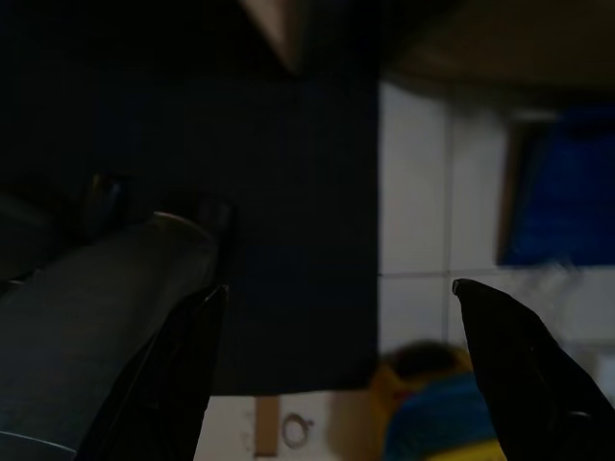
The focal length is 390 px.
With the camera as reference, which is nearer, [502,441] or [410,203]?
[502,441]

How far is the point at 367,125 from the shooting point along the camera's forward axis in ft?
2.14

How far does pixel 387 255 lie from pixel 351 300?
98 millimetres

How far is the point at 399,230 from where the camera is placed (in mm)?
662

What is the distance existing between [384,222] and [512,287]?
0.25 m

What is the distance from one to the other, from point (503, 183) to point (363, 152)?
0.828ft

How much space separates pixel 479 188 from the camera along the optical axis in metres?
0.67

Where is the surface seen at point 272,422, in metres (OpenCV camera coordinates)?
(-0.063, 0.351, 0.695)

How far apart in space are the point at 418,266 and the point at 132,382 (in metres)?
0.64

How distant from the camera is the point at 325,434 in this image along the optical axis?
701mm

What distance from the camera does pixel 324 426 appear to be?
0.70m

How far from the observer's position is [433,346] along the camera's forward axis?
2.234 ft

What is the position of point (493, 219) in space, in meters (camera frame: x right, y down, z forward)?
(0.323, -0.011, 0.676)

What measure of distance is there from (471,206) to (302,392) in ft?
1.45

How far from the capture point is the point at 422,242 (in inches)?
26.27

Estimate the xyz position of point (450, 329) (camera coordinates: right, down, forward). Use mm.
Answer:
(249, 182, 680)

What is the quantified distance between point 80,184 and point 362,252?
18.18 inches

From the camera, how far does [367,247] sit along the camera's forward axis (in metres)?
0.67

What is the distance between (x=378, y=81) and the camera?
0.65 metres

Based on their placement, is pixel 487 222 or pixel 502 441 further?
pixel 487 222

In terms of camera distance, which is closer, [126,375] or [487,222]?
[126,375]
